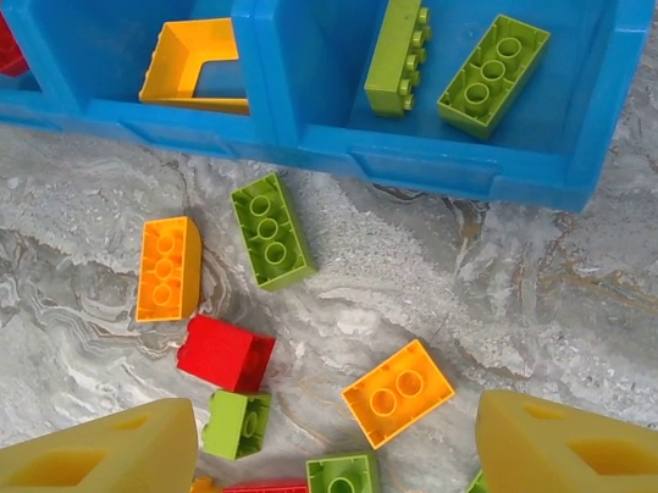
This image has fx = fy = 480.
Okay, and how long is the orange lego @ column 405, row 388?
about 4.7 cm
Order the orange lego @ column 405, row 388 and the long lime green lego @ column 281, row 260 by distance to the camera: which is closest?
the orange lego
From this photo, how wide is the long lime green lego @ column 281, row 260?
about 3.5 cm
i need the depth for the lime green brick @ column 235, row 431
about 24.1 cm
